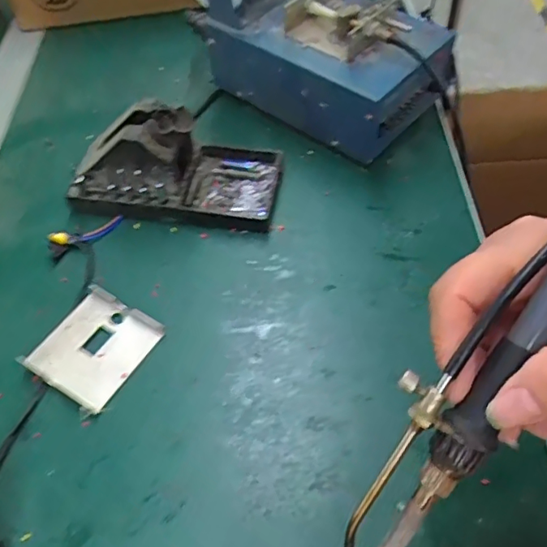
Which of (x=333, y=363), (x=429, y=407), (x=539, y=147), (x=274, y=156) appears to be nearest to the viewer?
(x=429, y=407)

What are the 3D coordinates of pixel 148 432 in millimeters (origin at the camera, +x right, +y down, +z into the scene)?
(-77, 98, 323)

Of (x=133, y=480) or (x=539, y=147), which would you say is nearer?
(x=133, y=480)

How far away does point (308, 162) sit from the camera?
45.2 cm

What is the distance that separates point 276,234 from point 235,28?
0.638 feet

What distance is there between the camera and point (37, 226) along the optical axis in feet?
1.363

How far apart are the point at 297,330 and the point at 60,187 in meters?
0.238

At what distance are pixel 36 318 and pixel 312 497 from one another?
0.745ft

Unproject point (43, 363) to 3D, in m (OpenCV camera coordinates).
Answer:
(-0.149, 0.059, 0.341)

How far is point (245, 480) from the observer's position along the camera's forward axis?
304 mm

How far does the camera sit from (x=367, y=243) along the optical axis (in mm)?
404

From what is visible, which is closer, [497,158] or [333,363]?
[333,363]

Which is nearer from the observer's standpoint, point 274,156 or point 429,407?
point 429,407

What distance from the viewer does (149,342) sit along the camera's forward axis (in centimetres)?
35.6

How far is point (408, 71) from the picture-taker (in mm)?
405

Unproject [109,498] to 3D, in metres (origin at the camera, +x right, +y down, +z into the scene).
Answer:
(-0.093, 0.128, 0.298)

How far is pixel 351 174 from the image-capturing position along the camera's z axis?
0.446 meters

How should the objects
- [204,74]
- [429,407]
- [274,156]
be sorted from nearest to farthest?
[429,407], [274,156], [204,74]

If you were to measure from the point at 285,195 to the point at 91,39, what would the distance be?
33.1 centimetres

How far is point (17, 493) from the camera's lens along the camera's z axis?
30.6 centimetres

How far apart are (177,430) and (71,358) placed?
87 mm

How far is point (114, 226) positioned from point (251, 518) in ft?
0.800

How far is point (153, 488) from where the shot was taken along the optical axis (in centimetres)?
30.0
